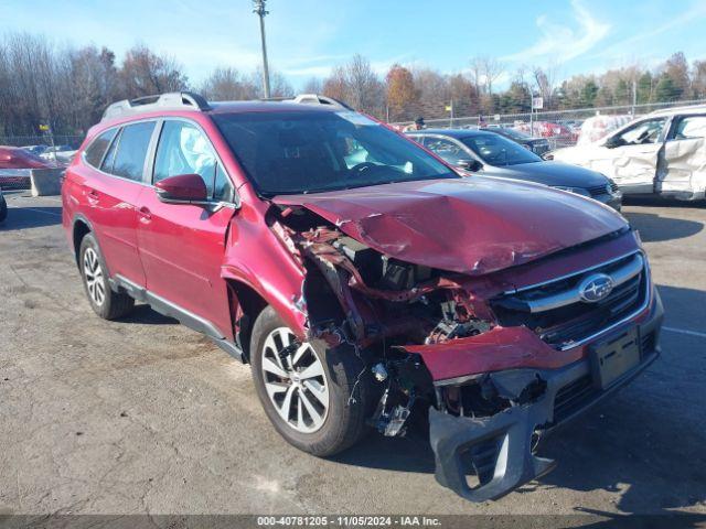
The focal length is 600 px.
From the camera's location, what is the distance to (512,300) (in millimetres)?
2725

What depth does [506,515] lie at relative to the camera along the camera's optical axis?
2.83 meters

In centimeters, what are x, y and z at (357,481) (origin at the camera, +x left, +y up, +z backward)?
(-3, -113, -314)

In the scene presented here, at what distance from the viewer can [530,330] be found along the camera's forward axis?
267 cm

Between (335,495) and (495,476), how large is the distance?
0.91 metres

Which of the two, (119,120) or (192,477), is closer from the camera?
(192,477)

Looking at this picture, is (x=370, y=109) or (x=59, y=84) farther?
(x=59, y=84)

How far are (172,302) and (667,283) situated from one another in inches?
196

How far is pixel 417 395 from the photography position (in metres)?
2.80

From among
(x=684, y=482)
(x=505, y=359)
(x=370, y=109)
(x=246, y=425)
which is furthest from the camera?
(x=370, y=109)

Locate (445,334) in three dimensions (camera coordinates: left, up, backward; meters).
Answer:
(-0.42, -0.32, -2.72)

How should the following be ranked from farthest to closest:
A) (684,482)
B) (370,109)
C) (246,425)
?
(370,109) > (246,425) > (684,482)

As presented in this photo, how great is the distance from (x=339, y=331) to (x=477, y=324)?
2.11 feet

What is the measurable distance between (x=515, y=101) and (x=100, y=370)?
36900mm

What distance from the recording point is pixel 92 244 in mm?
5699

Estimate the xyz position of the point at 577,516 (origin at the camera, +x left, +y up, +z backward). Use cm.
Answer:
(-104, -116, -279)

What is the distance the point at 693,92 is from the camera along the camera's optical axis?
120 feet

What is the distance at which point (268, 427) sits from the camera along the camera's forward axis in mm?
3742

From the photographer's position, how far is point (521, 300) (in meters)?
2.73

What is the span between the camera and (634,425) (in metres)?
3.50

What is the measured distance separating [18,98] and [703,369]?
2546 inches

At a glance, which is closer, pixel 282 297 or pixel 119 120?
pixel 282 297

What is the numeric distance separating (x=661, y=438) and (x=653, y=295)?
2.60ft
